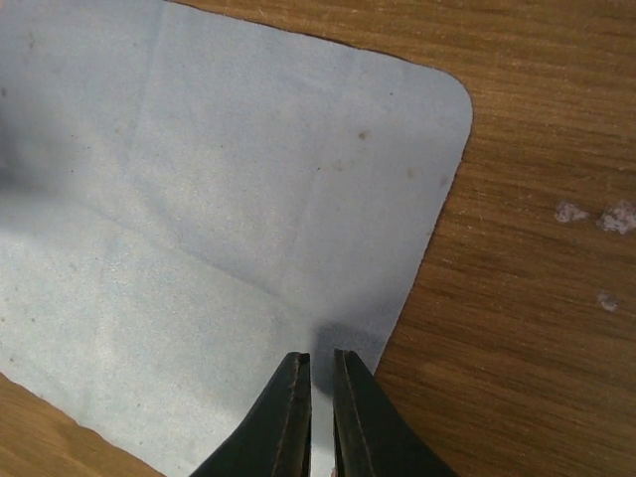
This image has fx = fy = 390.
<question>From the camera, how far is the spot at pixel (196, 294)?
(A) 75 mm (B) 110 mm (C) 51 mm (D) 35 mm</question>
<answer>(B)</answer>
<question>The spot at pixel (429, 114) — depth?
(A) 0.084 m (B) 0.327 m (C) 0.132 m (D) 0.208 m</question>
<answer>(A)</answer>
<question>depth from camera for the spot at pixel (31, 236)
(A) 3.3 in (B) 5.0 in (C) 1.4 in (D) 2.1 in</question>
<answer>(B)</answer>
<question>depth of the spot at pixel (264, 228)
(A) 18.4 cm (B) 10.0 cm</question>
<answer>(B)</answer>
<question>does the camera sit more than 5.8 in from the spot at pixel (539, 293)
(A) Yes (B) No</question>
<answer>(B)</answer>
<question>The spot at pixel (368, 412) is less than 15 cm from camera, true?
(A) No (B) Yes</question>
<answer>(B)</answer>
